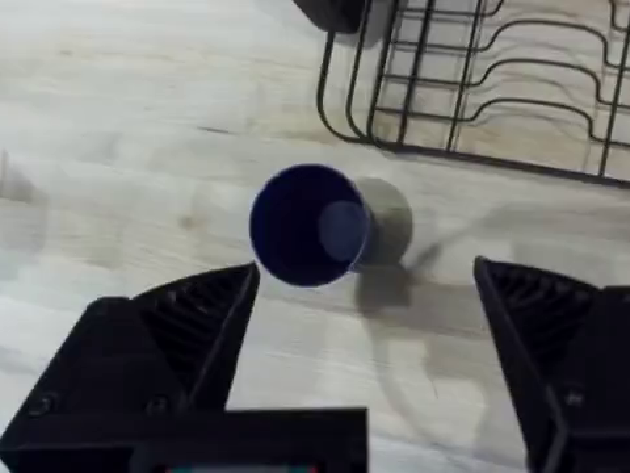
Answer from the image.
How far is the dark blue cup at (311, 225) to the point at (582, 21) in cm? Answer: 25.9
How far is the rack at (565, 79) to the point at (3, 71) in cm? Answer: 51.7
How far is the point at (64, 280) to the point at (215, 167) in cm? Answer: 18.0
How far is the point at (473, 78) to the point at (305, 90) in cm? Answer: 13.8
